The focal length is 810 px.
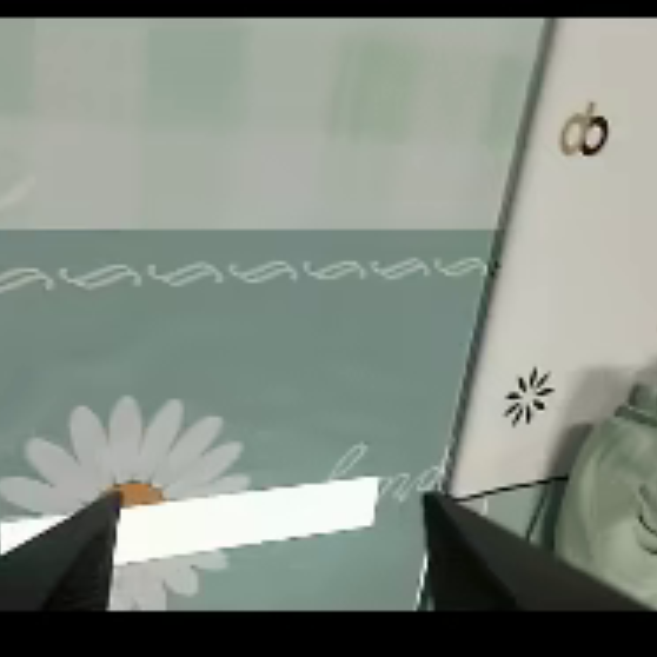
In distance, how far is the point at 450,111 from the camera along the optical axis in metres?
0.380

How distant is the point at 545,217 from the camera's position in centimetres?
42.4

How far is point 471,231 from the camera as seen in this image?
40.9 cm

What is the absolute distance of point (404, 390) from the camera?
42.0cm

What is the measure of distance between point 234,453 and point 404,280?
0.383ft

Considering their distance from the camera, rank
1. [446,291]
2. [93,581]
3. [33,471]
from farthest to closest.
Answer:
[446,291] > [33,471] > [93,581]

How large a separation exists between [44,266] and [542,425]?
0.979ft

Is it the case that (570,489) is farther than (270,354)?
Yes

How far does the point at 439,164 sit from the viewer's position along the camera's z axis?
0.386 m

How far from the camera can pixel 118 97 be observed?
304 mm

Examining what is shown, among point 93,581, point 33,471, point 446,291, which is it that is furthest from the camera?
point 446,291

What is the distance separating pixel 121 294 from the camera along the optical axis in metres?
0.328

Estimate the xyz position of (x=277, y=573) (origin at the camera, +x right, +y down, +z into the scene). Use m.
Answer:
(-0.027, 0.129, 0.419)

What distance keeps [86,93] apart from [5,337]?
98mm

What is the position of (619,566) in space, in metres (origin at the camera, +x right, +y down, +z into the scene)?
(0.170, 0.140, 0.484)

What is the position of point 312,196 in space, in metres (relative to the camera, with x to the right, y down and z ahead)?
(-0.007, -0.058, 0.358)

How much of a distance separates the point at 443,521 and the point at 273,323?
0.651 ft

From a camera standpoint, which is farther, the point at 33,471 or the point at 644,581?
the point at 644,581

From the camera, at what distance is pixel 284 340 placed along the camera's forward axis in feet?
1.224

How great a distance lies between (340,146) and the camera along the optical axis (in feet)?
1.173

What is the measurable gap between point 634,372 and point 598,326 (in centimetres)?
5.1

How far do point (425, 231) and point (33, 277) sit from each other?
0.184 m

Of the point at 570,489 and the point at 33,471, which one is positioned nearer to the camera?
the point at 33,471
